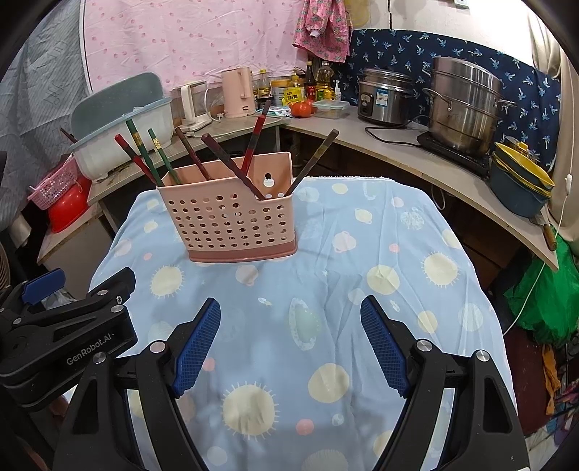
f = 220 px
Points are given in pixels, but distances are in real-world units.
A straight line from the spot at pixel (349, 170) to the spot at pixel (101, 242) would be 98.2 centimeters long.
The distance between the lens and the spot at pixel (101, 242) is 59.2 centimeters.
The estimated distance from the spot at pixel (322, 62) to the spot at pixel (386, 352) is 126.4 centimeters.
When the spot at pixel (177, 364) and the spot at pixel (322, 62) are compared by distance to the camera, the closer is the spot at pixel (177, 364).
